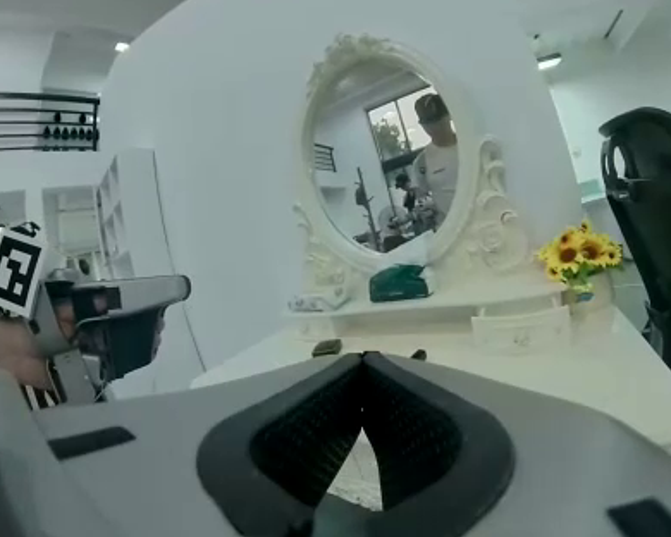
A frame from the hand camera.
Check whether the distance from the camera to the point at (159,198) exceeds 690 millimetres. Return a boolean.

true

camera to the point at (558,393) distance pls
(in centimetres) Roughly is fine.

About 28 centimetres from the camera.

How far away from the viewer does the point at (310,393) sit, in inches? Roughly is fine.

Approximately 3 inches.

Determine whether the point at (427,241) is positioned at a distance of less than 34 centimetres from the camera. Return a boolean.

false

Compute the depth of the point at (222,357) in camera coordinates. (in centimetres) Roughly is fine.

149 centimetres.

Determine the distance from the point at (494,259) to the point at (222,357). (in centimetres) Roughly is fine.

Around 151 centimetres, point to point.

